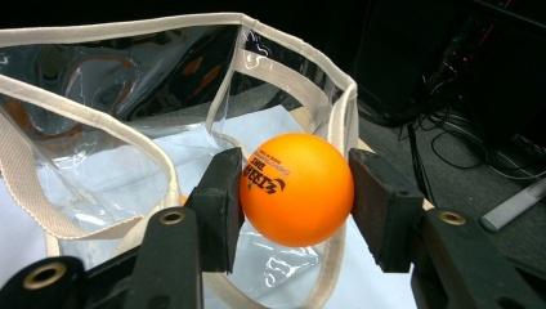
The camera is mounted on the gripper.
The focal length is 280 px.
The spot at pixel <13, 160> closer than the spot at pixel <367, 57>? Answer yes or no. Answer: yes
Along the viewing direction, how far away is the spot at pixel <433, 192>, in centimeters? Answer: 125 centimeters
Depth estimate for the spot at pixel <432, 292>, please. (in centimeters) Answer: 7 centimeters
depth from camera for the spot at pixel <331, 165>
(in centimeters) Answer: 9 centimeters
Quick one: depth of the spot at pixel <536, 98>, in centimeters? Answer: 112 centimeters
What's the z-distance of the spot at pixel <345, 22> from the camera, in centimeters? Answer: 121 centimeters
